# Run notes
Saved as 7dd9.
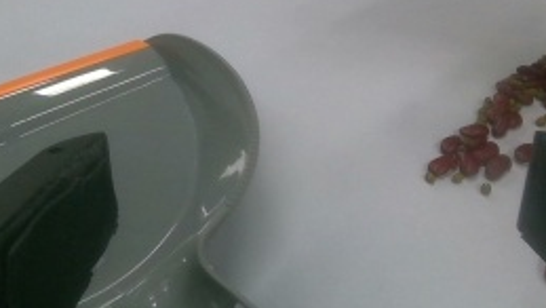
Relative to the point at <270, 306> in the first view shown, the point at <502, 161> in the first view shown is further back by 6.2cm.
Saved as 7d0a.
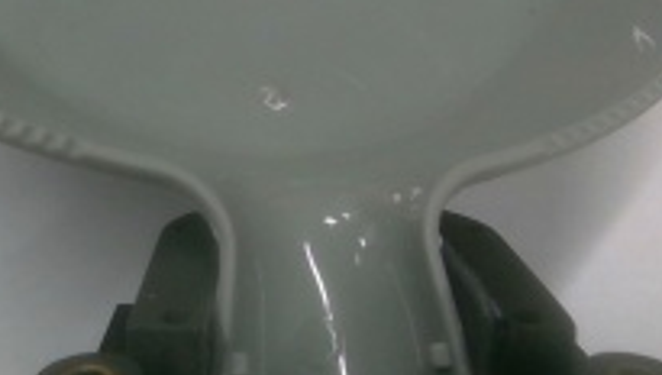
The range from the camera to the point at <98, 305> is 15.5cm.
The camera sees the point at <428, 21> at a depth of 15.6cm.
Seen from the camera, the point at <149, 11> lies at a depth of 14.5cm.
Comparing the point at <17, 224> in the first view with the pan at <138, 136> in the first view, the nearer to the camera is the point at <17, 224> in the first view.
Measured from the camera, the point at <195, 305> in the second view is 7.6cm away.
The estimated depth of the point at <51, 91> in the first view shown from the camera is 21.5cm.
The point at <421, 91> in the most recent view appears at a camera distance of 14.2cm.
